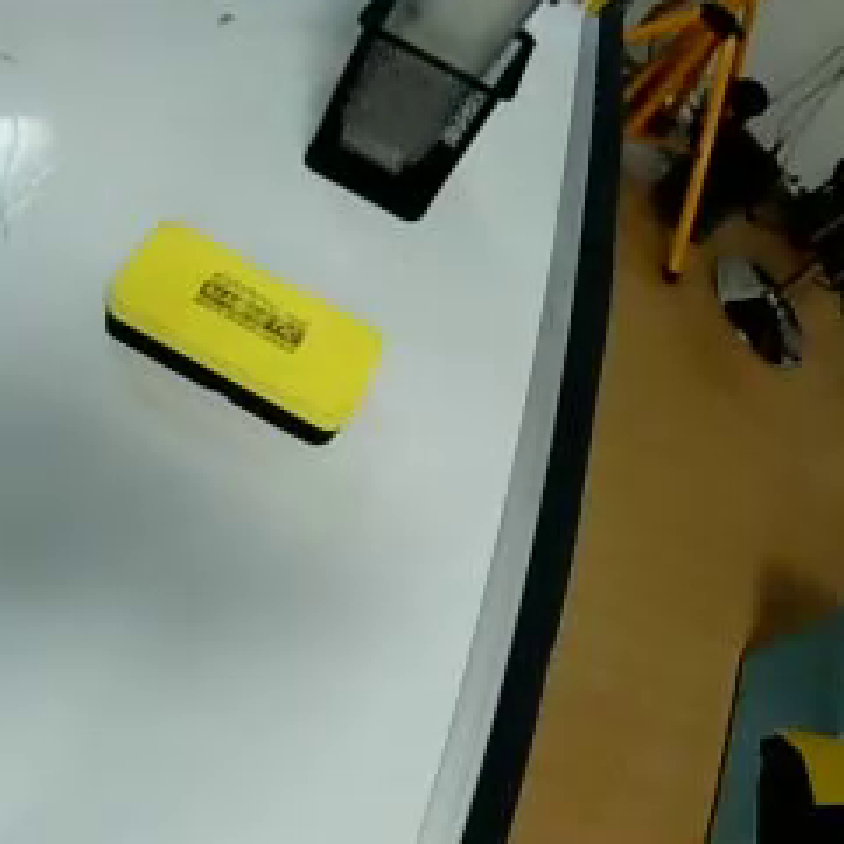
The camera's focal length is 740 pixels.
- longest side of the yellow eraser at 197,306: 4.4 inches
